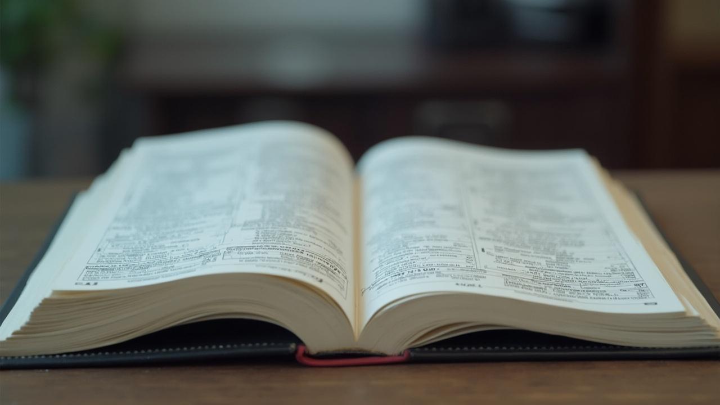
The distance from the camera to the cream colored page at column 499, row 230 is 0.528 m.
